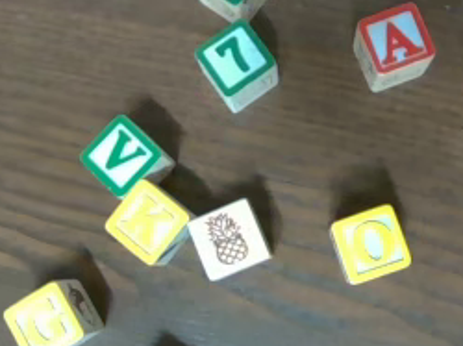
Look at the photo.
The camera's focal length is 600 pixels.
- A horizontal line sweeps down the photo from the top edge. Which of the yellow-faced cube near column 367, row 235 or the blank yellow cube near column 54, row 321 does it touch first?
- the yellow-faced cube
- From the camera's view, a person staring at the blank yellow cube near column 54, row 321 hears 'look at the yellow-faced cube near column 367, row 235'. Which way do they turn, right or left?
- right
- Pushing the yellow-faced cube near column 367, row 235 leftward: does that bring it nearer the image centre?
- yes
